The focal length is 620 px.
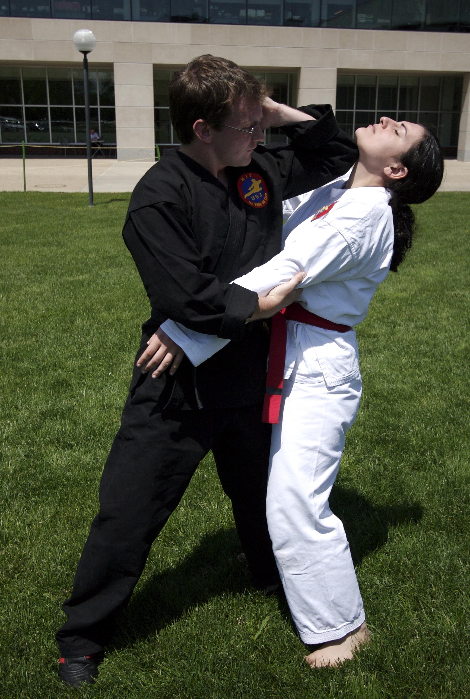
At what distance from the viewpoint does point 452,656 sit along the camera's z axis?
2.49 metres

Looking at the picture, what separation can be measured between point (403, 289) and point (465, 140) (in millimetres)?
27154

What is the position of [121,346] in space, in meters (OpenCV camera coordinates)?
(-1.09, -0.03, 5.97)

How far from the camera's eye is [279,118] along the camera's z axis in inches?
97.6

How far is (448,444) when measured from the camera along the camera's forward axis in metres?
4.16

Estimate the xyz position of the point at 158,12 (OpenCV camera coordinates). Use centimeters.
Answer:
(-352, -1548, 2852)

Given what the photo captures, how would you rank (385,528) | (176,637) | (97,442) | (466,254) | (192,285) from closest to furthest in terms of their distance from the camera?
1. (192,285)
2. (176,637)
3. (385,528)
4. (97,442)
5. (466,254)

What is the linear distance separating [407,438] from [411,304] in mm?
3379

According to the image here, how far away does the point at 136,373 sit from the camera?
2.35m

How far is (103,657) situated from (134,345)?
12.2ft

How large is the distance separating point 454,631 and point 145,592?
1.38 meters

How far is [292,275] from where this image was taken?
2.10 metres

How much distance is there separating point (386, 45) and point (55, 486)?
3179 cm

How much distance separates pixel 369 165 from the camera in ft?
7.78

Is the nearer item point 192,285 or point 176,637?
point 192,285

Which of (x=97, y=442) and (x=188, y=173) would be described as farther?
(x=97, y=442)

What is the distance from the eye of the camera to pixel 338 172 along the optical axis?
2.51m

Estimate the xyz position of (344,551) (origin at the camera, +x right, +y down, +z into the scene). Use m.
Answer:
(0.41, 0.76, 2.34)

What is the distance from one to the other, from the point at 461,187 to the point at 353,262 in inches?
829

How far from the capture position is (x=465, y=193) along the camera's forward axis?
61.4 ft

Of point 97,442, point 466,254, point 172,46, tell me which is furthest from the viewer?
point 172,46

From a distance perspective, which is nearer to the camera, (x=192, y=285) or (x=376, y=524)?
(x=192, y=285)

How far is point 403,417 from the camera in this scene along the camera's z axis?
180 inches
